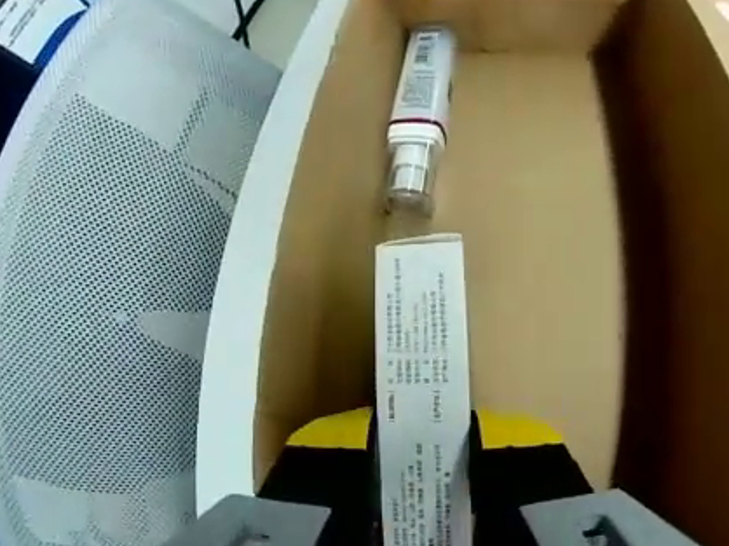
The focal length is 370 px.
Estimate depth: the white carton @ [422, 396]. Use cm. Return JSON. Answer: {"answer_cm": 10.5}
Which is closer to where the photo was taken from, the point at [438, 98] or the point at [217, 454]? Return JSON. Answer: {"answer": "point at [438, 98]"}
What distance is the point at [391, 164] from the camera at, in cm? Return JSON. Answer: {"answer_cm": 17.6}
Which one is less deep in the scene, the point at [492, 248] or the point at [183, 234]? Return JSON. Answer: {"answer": "point at [492, 248]"}
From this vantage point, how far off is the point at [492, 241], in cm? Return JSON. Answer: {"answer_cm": 17.0}
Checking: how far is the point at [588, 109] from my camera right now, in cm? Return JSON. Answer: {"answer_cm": 16.6}
